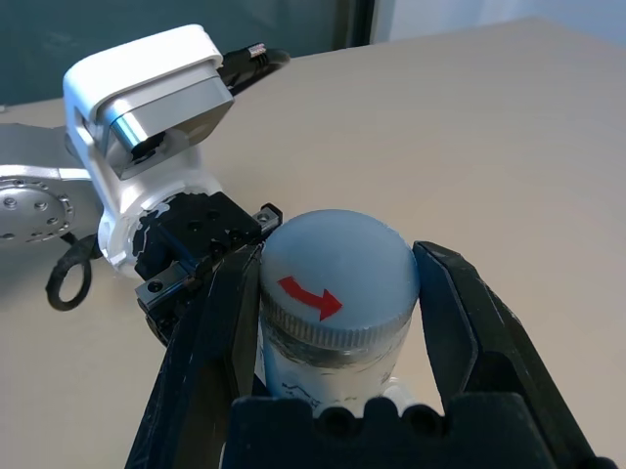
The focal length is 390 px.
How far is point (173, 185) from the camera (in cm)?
18.6
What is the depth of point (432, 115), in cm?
61.8
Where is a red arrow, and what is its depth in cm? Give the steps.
Position in the image: (310, 296)
Endpoints: (289, 277), (334, 313)
Apparent size = sqrt((334 - 289)^2 + (313 - 277)^2) = 58 px
True size: about 1.7 cm
Distance from the camera = focal length * true size / apparent size = 390 * 1.7 / 58 = 11.4 cm
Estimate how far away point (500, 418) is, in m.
0.060
